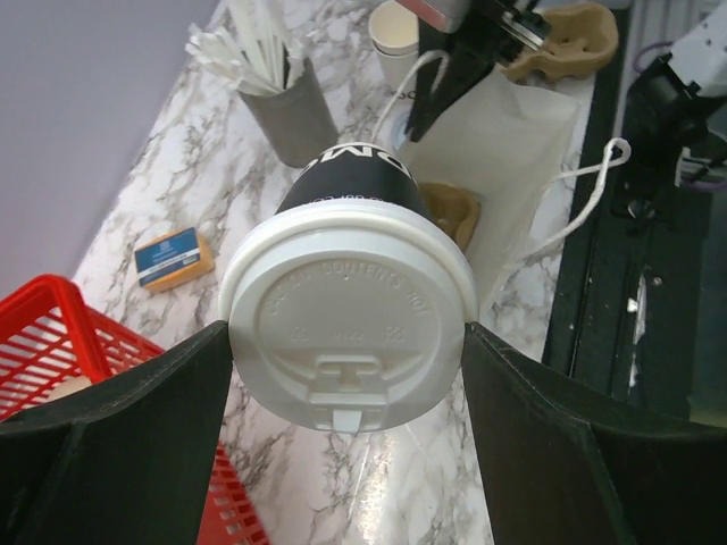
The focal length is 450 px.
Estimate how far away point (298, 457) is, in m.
0.551
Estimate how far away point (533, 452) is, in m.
0.086
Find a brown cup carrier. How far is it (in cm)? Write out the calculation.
Position in the image: (452, 207)
Endpoints: (429, 183), (473, 229)
Size in the image = sqrt((473 - 429)**2 + (229 - 183)**2) = 64 px
True size ~ 8.1 cm
Depth = focal length * true size / size in the image = 450 * 8.1 / 64 = 57.0 cm
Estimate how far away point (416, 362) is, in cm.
14.9
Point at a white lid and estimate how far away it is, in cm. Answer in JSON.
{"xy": [349, 298], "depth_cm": 13.8}
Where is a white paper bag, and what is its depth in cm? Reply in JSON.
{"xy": [498, 144], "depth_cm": 43.8}
